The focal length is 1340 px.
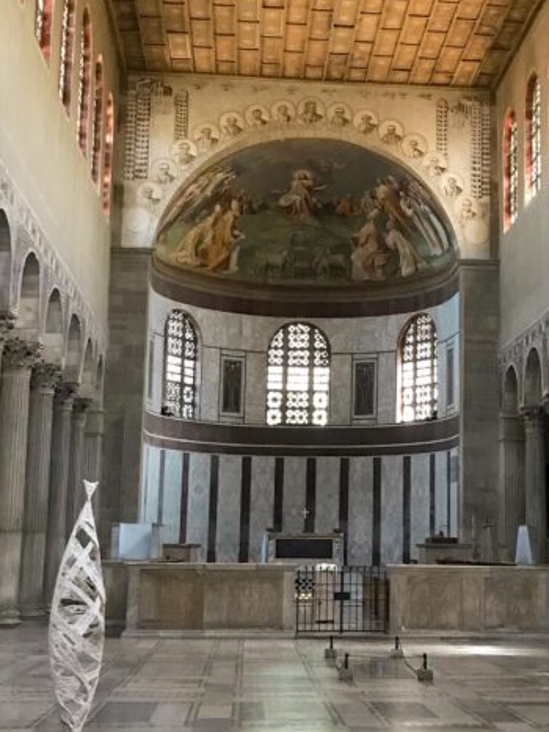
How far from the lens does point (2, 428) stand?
23015 millimetres

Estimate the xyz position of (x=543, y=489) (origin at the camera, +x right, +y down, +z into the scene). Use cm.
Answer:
(627, 289, 3083)

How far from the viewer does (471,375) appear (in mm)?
33560

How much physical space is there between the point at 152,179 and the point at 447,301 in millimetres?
8992

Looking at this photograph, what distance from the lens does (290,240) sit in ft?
132

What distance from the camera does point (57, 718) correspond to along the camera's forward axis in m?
10.4

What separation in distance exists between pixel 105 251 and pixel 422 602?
14750 mm

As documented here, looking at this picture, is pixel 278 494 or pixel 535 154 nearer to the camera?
pixel 535 154

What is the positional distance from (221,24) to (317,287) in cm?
1168

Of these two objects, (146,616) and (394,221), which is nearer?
(146,616)

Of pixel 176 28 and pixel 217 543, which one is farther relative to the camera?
pixel 217 543

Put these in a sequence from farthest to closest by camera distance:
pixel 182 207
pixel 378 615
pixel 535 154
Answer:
1. pixel 182 207
2. pixel 535 154
3. pixel 378 615

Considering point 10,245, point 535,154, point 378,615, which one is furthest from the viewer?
point 535,154

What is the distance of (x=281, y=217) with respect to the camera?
39229mm

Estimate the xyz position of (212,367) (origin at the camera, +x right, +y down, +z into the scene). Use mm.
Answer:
(-1822, 34, 40186)

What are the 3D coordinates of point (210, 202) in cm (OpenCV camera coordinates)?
(-175, -454, 3724)

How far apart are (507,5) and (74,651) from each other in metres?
24.4

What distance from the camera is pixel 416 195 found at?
35.6 metres

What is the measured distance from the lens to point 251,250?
40.3 metres

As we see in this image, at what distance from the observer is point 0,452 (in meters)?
23.2

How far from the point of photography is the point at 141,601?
68.5 ft

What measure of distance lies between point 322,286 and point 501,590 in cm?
2104

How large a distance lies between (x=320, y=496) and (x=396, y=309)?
6036 millimetres
